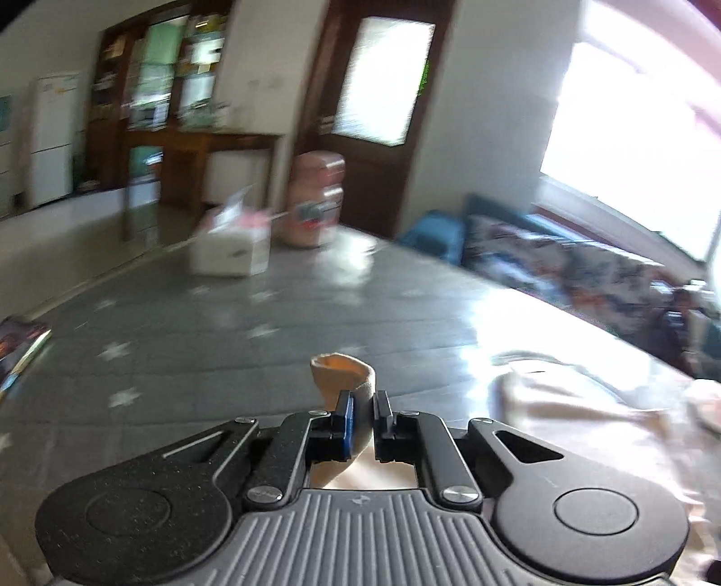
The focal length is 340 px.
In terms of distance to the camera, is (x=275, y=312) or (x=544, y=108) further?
(x=544, y=108)

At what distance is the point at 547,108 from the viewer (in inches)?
58.41

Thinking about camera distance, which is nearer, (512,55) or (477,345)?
(477,345)

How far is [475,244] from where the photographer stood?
1.69 m

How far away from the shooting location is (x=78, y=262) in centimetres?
167.0

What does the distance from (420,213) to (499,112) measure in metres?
0.83

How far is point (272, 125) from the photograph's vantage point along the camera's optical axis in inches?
78.94

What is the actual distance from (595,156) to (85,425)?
3074 mm

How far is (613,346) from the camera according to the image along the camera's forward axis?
508mm

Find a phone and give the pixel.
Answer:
(18, 352)

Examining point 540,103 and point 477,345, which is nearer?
point 477,345

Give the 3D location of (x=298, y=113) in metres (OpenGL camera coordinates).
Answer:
(-0.424, 1.372, -1.929)

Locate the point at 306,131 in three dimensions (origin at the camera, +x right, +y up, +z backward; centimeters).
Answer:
(-38.9, 130.4, -207.5)

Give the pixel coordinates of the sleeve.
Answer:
(345, 372)

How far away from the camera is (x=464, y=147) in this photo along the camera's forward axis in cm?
173.6

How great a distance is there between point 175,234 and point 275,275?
2275mm

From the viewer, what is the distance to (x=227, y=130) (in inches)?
69.44

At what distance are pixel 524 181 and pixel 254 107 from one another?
6.220 feet

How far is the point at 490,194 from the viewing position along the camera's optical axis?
180.7 cm
